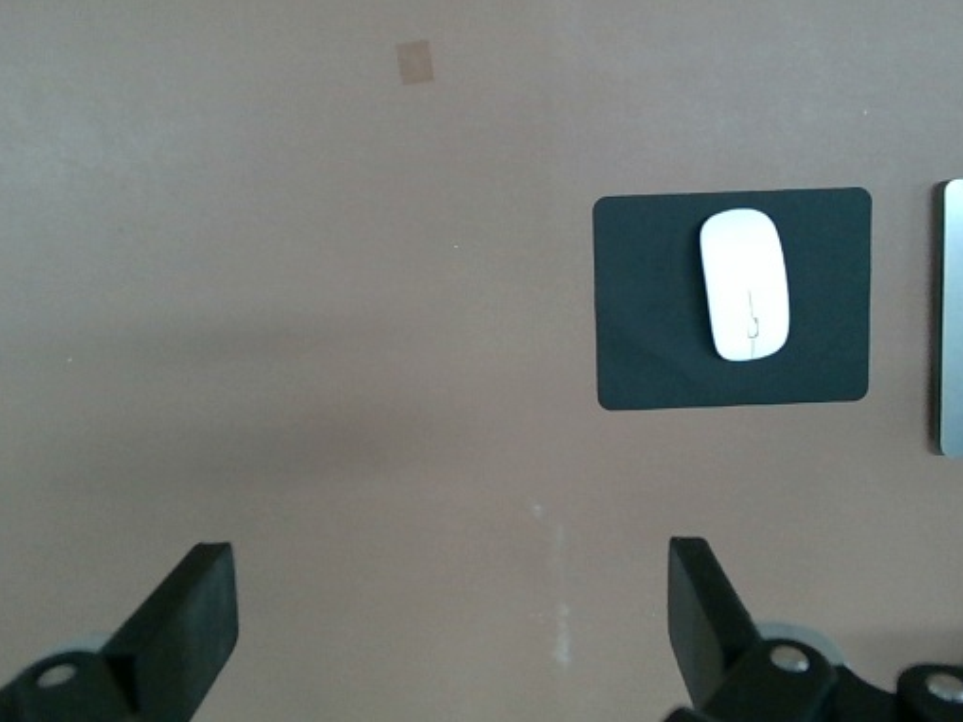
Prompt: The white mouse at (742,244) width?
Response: ~5.9 cm

